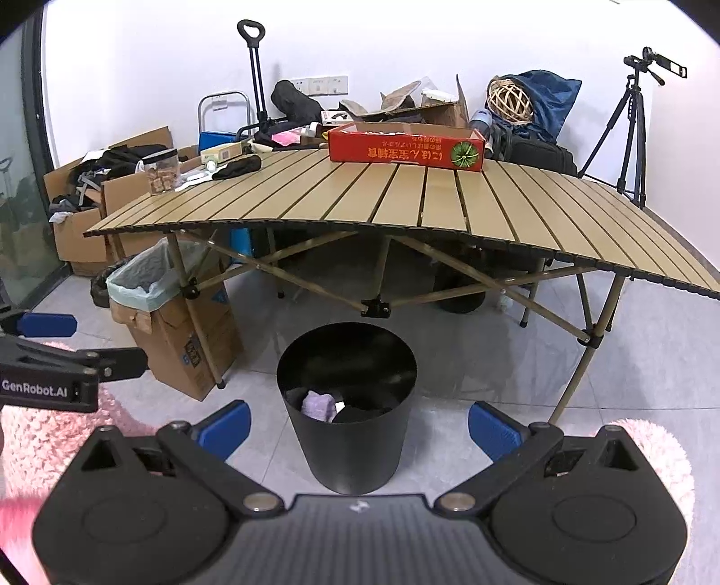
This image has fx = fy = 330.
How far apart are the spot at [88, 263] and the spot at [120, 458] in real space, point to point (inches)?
72.7
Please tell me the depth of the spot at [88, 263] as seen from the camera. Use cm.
127.8
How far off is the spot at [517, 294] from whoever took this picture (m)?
0.476
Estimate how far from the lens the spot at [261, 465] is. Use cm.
66.0
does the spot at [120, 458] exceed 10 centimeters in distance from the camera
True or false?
false
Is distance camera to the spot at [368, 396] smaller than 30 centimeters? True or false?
false
